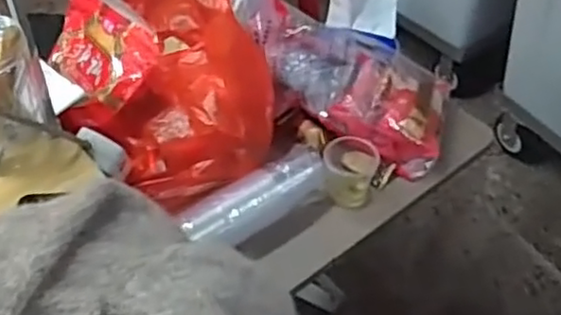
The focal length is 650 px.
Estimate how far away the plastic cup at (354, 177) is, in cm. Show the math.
Endpoints: (351, 136), (351, 208)
True size ≈ 9.5 cm
Size in pixels = 208 - 136 = 72 px
Distance = focal length * true size / size in pixels = 650 * 9.5 / 72 = 85.8 cm
